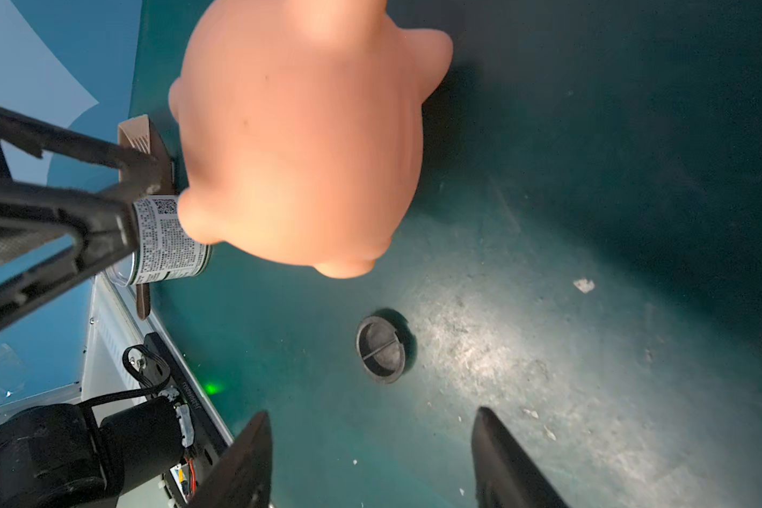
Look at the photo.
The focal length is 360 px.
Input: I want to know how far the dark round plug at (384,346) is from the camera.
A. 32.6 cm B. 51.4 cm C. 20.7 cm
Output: C
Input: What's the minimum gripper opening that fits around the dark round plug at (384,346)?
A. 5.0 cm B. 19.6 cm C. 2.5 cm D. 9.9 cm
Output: C
